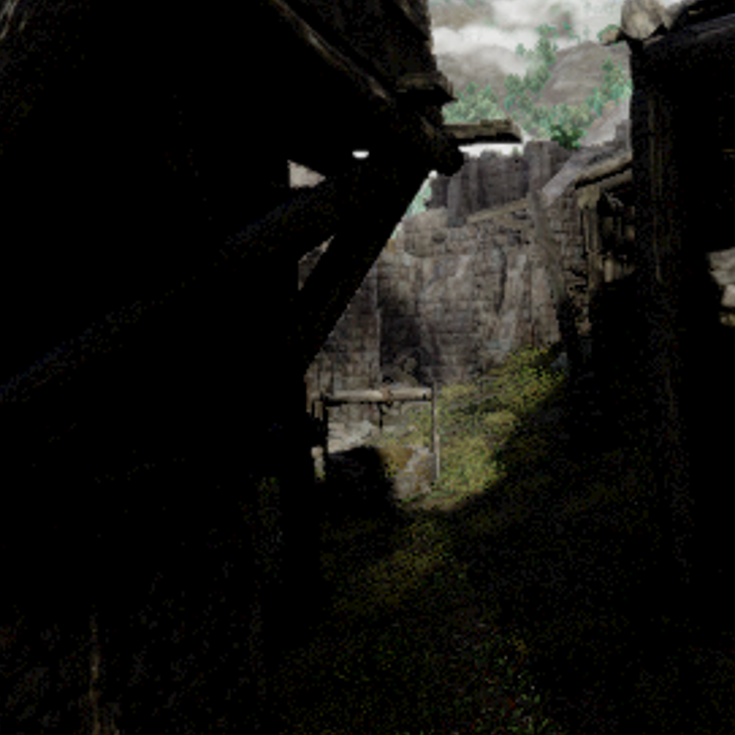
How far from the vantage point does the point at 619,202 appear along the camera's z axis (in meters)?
23.1

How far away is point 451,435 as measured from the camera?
20186 millimetres

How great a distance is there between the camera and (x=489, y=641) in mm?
8293

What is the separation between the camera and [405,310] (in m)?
33.4

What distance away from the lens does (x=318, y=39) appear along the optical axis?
14.7ft

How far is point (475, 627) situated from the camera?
9.03m
